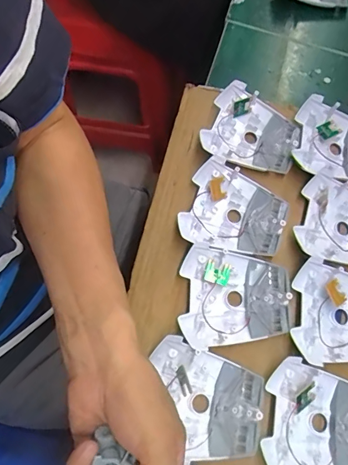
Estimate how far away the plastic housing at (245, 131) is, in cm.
46.2
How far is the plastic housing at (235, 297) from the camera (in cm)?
39.2
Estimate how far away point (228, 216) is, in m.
0.416
